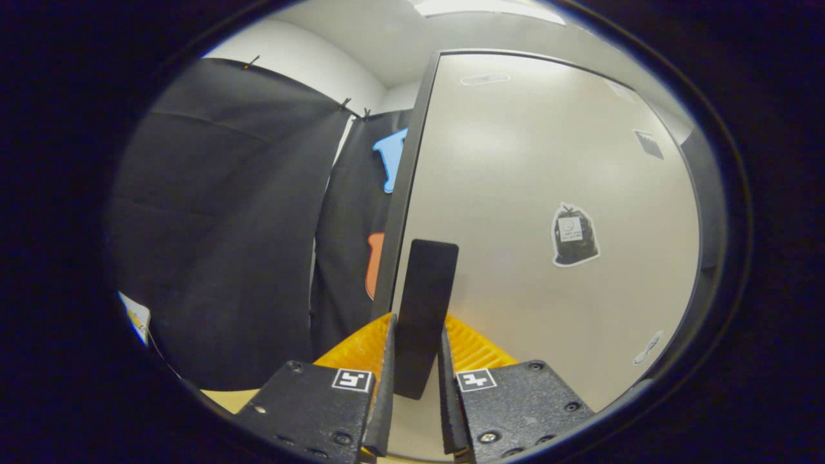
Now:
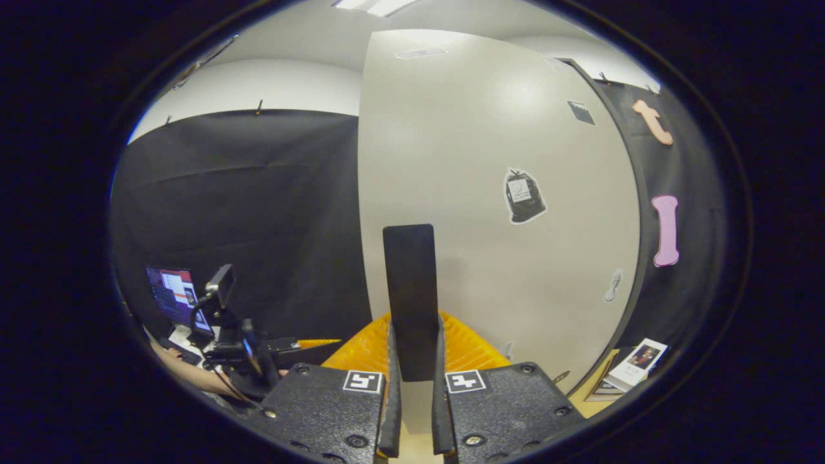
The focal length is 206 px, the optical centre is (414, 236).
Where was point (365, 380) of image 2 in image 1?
on the gripper
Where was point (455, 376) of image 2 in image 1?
on the gripper
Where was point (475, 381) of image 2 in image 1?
on the gripper
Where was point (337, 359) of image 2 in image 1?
on the gripper
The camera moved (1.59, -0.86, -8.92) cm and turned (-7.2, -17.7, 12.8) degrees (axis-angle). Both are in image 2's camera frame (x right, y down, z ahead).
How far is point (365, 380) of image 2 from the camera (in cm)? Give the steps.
In image 1: it moves with the camera, so can't triangulate
Estimated depth ~ 6.0 cm
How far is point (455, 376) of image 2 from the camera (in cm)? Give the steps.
In image 1: it moves with the camera, so can't triangulate
Estimated depth ~ 6.3 cm
